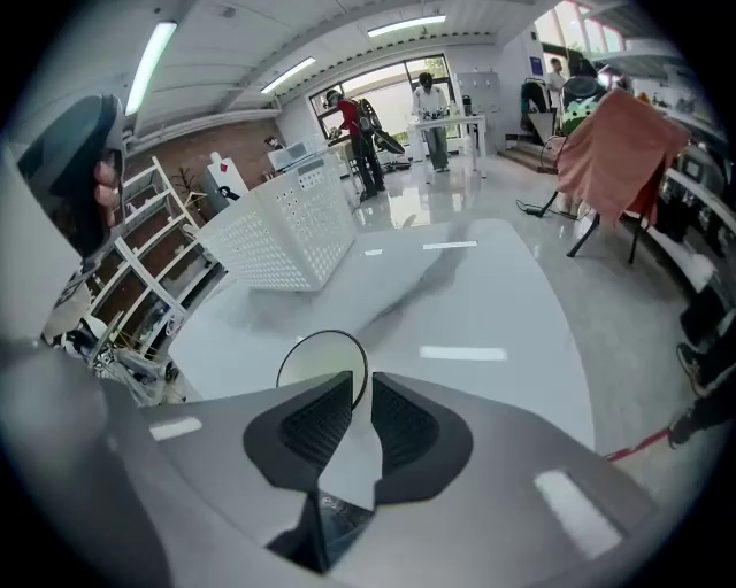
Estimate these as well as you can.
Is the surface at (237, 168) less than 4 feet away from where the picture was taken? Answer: no
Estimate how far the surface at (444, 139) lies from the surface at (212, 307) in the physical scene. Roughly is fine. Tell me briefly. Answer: approx 11 feet
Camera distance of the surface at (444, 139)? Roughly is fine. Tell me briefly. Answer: Somewhere near 7 feet.
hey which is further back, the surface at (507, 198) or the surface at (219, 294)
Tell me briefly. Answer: The surface at (507, 198) lies farther out.
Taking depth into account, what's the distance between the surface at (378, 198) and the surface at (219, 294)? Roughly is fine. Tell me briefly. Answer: I'd say 7 feet.
